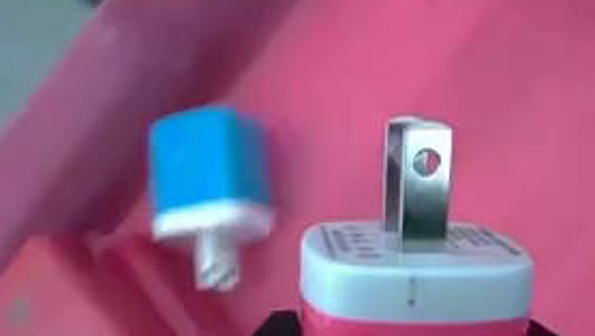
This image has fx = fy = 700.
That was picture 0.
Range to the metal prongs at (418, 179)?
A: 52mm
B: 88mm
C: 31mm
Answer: B
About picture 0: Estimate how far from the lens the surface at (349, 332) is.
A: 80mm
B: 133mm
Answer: A
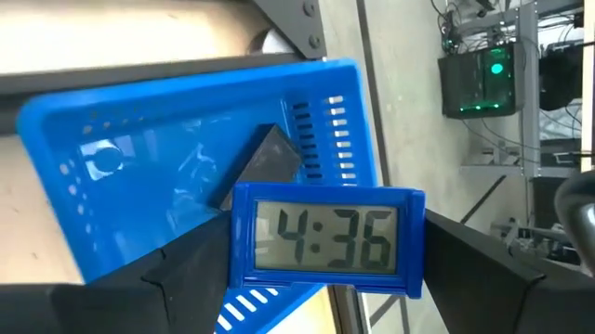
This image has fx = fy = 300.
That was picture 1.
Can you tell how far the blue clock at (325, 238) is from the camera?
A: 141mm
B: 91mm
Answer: B
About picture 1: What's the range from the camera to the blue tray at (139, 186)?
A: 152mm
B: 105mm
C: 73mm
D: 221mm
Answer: A
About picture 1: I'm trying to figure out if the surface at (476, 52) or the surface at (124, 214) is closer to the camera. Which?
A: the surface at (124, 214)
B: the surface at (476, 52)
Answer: A
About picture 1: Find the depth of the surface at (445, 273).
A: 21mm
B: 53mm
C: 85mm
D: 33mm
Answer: C
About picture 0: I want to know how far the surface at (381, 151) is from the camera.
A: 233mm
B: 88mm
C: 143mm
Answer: A
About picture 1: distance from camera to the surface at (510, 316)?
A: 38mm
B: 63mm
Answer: B
